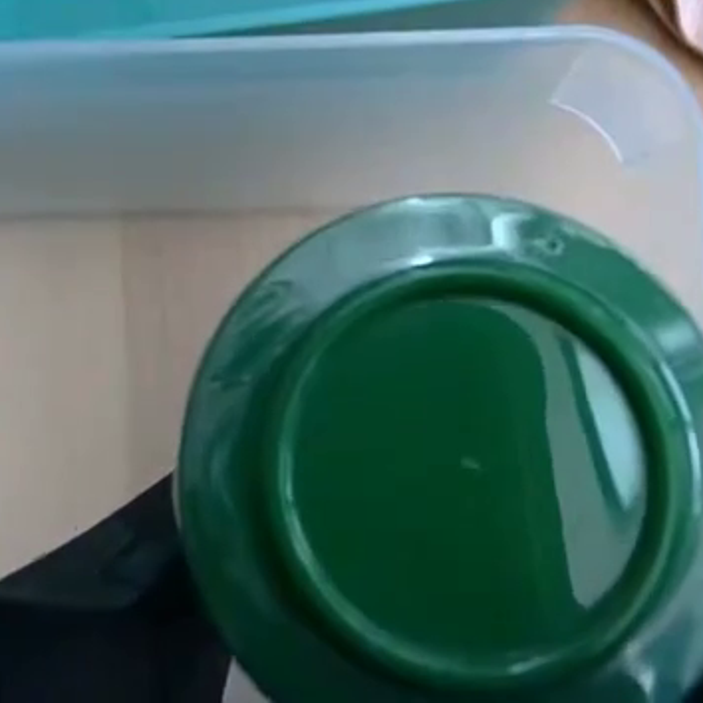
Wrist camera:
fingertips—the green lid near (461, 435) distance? 52 millimeters
